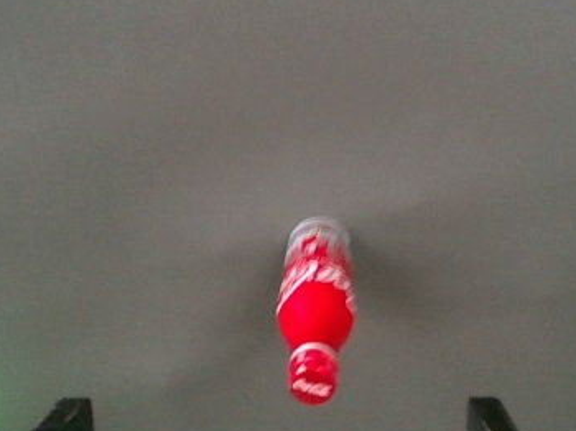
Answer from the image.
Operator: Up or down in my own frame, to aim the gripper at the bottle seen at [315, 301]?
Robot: down
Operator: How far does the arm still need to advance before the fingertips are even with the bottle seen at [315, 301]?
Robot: roughly 0.229 m
